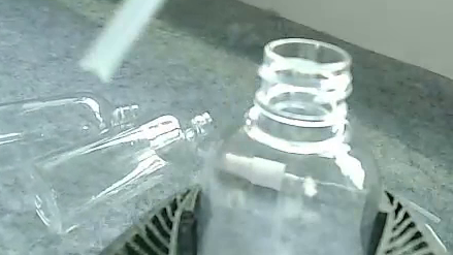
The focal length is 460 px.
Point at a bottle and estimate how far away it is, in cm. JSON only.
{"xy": [290, 201], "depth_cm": 9.9}
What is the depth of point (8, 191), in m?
0.262
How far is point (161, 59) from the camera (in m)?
0.405
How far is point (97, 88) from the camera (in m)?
0.355
